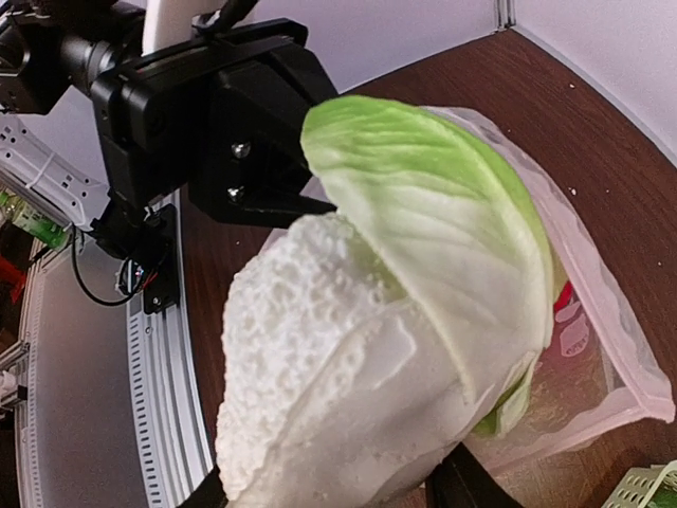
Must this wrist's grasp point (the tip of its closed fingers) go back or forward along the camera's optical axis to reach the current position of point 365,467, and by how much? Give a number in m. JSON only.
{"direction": "back", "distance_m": 0.036}

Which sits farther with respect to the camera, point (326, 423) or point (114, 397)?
point (114, 397)

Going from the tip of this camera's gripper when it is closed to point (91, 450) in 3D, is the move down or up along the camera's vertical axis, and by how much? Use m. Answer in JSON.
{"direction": "down", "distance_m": 0.260}

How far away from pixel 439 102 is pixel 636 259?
1.170 ft

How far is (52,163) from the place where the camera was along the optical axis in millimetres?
323

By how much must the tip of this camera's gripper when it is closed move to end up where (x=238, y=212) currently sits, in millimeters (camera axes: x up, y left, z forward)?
(70, 42, 42)

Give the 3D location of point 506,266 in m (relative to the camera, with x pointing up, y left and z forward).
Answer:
(-0.003, -0.030, 0.061)

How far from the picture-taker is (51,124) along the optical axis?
479 mm

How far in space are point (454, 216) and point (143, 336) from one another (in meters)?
0.539

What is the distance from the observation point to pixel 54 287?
62.5 centimetres

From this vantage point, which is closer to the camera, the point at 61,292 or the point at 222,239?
the point at 222,239

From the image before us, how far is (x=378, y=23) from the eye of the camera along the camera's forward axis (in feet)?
1.777

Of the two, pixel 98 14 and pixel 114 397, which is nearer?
pixel 98 14

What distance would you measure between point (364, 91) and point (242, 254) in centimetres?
33.8

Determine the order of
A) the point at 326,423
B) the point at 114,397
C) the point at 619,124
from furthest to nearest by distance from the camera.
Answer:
the point at 114,397 → the point at 619,124 → the point at 326,423

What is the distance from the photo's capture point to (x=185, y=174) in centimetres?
12.4

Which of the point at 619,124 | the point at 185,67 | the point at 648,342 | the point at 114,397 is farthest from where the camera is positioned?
the point at 114,397

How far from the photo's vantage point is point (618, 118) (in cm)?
39.3

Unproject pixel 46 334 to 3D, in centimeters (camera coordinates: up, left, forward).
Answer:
(-17.8, 63.5, 56.7)

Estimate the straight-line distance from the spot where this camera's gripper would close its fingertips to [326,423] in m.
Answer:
0.051

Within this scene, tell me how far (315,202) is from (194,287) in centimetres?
41.2

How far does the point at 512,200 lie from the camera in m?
0.062

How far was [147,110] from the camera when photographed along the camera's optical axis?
84 millimetres

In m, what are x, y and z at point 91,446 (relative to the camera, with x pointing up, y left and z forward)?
(-0.308, 0.400, 0.412)

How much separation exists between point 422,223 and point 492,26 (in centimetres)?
76.3

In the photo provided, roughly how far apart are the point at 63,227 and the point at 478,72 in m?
0.879

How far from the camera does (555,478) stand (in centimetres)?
24.7
